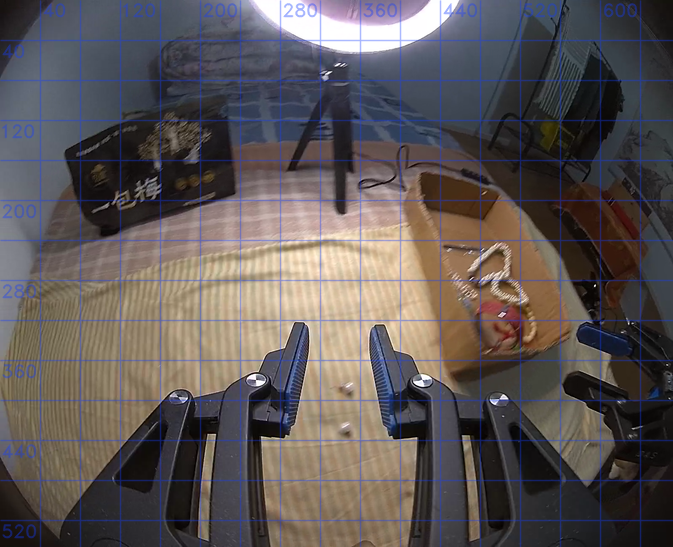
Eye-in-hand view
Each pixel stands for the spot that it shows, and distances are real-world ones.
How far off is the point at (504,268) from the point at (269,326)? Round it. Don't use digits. thirteen inches
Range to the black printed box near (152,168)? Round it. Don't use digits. ten inches
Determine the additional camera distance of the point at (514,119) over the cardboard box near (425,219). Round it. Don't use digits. forty-seven inches
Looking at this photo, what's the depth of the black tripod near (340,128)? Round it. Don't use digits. twelve inches
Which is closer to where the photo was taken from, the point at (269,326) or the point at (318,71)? the point at (269,326)
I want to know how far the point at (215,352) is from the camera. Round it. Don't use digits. eight inches
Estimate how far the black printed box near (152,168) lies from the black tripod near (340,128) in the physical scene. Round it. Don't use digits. ten inches
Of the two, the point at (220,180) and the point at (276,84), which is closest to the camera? the point at (220,180)
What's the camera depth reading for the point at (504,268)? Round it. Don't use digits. twelve inches
